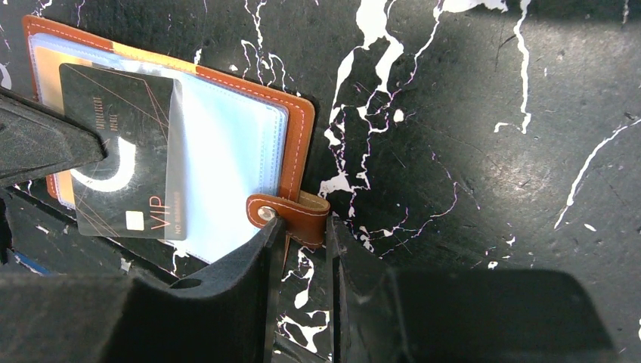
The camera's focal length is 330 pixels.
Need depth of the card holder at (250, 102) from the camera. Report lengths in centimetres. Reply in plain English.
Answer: 13.5 centimetres from the camera.
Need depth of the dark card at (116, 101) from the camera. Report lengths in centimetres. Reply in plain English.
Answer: 14.9 centimetres from the camera.
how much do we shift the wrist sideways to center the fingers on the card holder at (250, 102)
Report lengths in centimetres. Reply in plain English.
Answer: It comes to 2.1 centimetres to the left.
